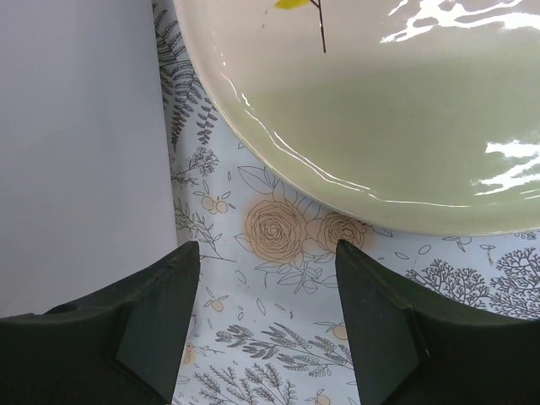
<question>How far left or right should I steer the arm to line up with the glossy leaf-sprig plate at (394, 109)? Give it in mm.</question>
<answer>48 millimetres right</answer>
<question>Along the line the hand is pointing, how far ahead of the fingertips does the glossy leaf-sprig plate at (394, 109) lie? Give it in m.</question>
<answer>0.028 metres</answer>
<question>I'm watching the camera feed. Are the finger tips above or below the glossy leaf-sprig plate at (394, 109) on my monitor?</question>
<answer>below</answer>
